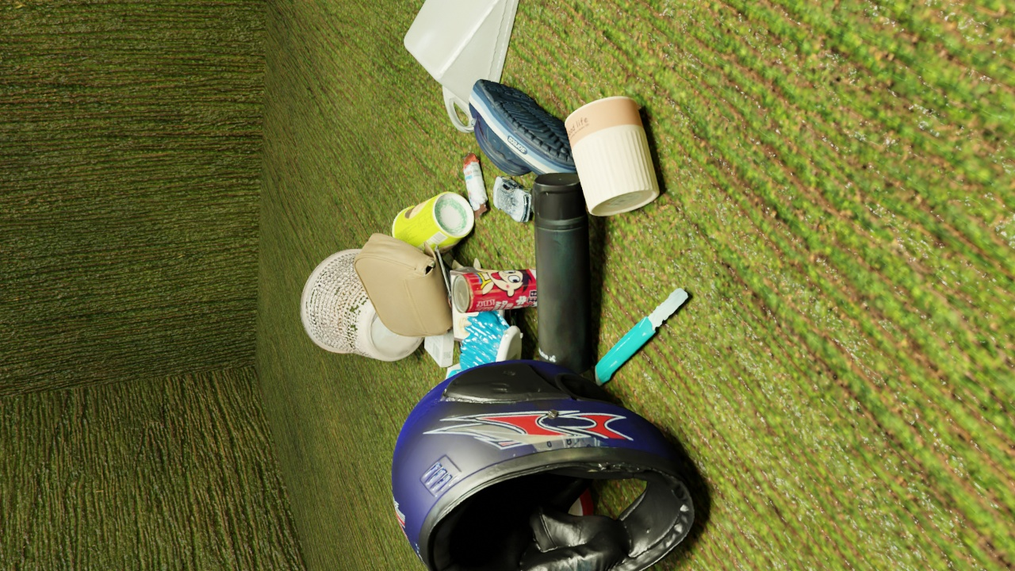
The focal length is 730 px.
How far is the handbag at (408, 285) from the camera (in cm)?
121.7
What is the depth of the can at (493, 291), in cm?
99.4
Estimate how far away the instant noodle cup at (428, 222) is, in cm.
123.8
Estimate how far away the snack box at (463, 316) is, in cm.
110.0
